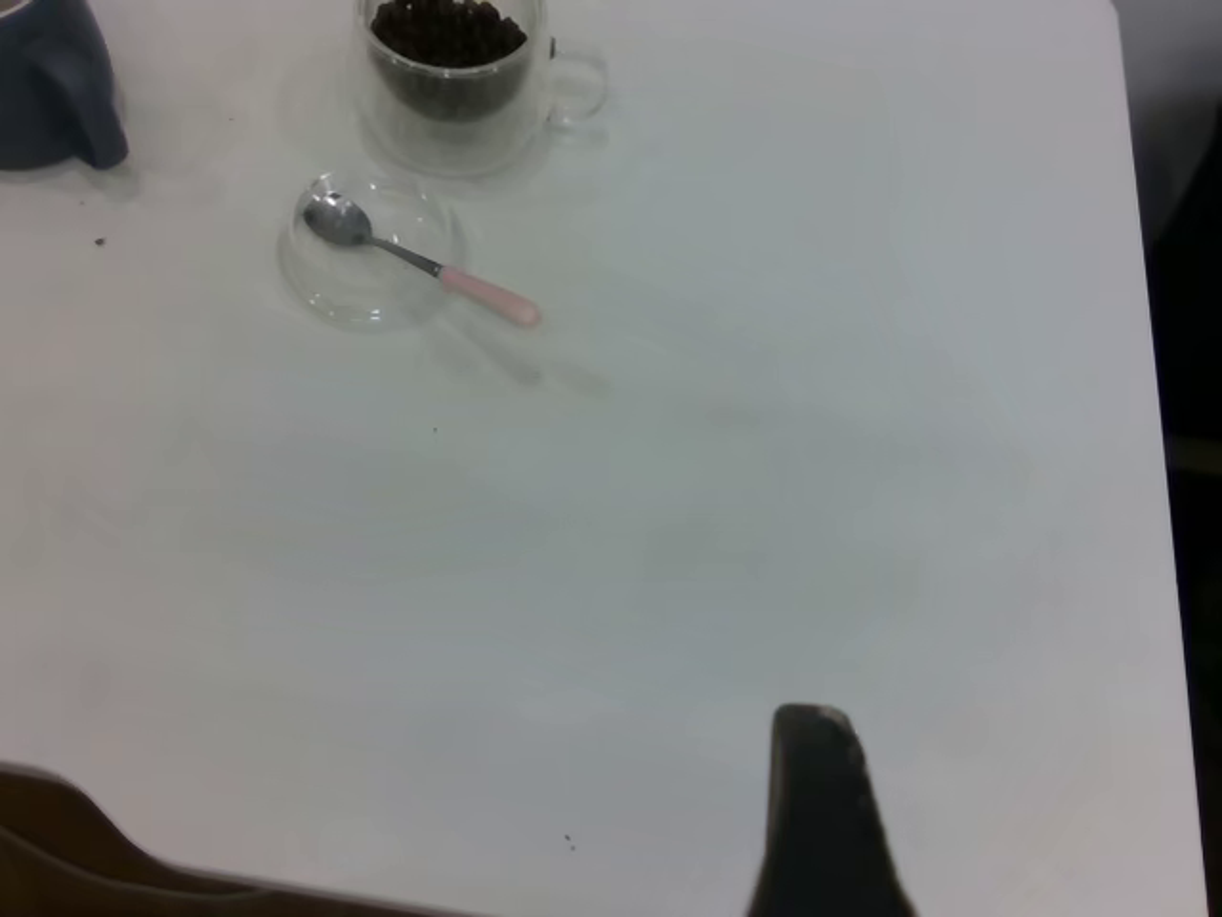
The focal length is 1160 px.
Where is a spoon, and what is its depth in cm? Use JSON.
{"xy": [337, 218], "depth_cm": 56.4}
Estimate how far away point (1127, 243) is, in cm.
61.4
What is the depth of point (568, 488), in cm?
51.2
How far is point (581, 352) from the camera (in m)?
0.55
